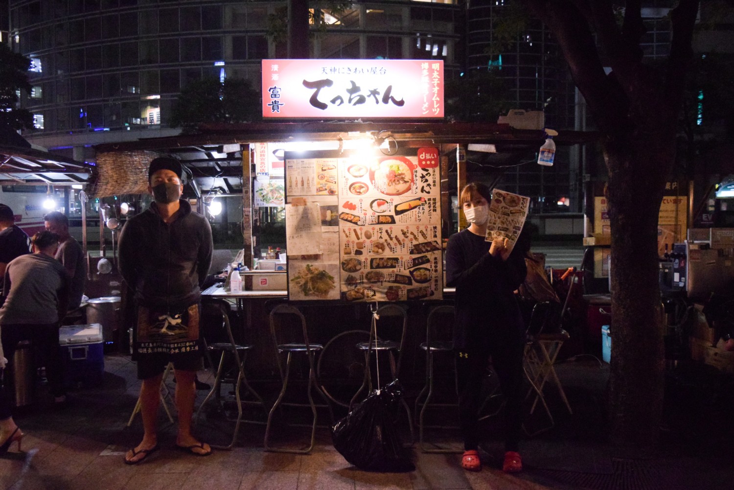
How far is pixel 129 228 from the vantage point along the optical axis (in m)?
4.57

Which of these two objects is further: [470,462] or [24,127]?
[24,127]

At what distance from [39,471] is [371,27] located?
40695 mm

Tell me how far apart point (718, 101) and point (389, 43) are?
24.2 metres

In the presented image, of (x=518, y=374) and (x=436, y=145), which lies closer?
(x=518, y=374)

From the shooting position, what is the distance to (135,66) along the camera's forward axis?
41875 mm

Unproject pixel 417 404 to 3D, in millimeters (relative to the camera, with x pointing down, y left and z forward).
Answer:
(1622, -515, 5449)

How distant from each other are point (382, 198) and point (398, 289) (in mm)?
948

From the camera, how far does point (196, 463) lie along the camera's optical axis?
4566mm

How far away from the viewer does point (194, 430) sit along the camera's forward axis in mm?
5328

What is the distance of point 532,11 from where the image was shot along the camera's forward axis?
552 centimetres

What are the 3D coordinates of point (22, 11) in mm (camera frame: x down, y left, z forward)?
(-19635, 29060, 45188)

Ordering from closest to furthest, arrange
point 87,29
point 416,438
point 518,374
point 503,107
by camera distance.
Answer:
point 518,374 < point 416,438 < point 503,107 < point 87,29

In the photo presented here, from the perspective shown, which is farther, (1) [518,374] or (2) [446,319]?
(2) [446,319]

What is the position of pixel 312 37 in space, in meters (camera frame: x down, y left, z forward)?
(-4.29, 1.12, 11.10)

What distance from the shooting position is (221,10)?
132ft

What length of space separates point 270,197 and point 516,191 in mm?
38155

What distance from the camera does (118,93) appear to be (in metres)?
42.4

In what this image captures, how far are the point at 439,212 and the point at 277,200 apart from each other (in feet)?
9.73

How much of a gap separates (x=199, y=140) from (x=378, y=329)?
282 cm

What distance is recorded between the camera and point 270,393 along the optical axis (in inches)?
243

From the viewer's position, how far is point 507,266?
4.25 meters

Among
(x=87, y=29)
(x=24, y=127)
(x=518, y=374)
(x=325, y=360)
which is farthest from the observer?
(x=87, y=29)
